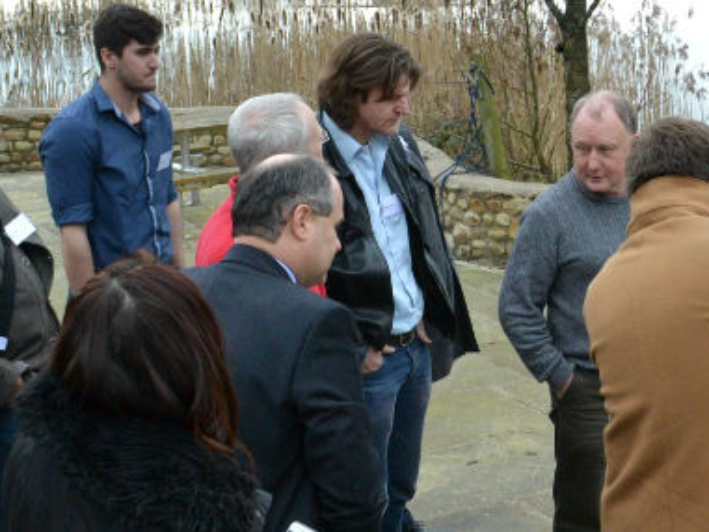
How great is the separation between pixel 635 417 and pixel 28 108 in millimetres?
9088

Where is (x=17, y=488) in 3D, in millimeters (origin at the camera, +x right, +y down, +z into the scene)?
(-432, 287, 1906)

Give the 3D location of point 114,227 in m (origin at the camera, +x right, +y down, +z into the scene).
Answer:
(-0.64, -0.10, 3.96)

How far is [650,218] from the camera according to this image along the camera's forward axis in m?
2.52

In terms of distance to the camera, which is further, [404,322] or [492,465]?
[492,465]

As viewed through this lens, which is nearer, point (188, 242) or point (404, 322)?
point (404, 322)

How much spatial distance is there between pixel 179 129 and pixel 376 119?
5989 mm

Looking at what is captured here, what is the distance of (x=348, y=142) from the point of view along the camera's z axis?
341 cm

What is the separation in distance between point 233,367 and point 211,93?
31.2 ft

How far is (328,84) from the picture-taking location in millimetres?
3417

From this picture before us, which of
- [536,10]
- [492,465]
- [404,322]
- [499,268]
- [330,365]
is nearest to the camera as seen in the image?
[330,365]

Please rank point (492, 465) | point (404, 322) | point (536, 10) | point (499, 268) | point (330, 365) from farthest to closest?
point (536, 10) > point (499, 268) > point (492, 465) > point (404, 322) > point (330, 365)

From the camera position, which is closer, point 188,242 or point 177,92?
point 188,242

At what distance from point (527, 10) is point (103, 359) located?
7.91m

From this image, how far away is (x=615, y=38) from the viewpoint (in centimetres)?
1044

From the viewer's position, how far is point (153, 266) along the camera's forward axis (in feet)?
6.47

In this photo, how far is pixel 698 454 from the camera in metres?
2.45

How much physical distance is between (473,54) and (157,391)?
7.40m

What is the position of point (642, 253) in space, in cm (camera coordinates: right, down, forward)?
(50, -2, 250)

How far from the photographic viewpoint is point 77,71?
40.3ft

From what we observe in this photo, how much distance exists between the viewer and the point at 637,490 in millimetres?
2582

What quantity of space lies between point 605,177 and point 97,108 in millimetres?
1386

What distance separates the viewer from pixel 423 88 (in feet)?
34.8
